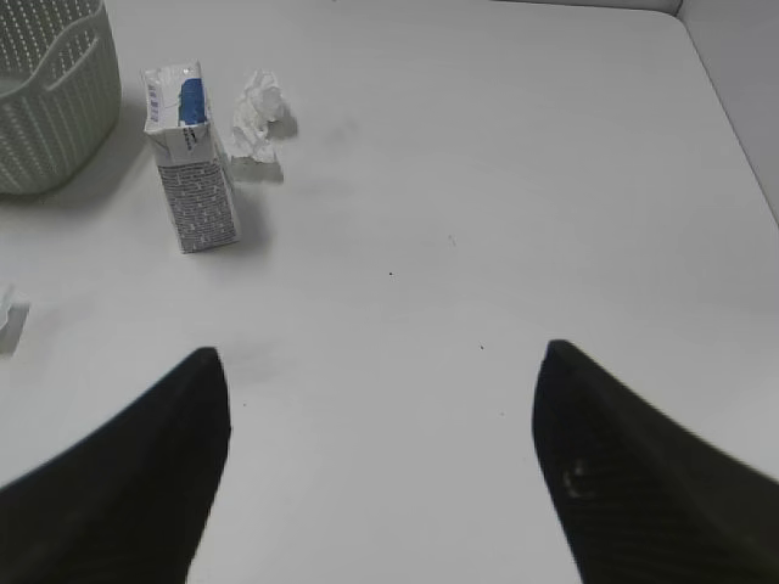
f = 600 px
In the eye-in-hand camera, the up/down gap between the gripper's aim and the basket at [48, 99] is 1.7 cm up.
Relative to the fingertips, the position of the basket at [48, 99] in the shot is higher.
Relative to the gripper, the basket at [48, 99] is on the left.
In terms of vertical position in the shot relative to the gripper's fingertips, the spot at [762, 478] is further down.
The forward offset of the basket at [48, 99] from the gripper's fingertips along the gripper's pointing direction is 27.6 cm.
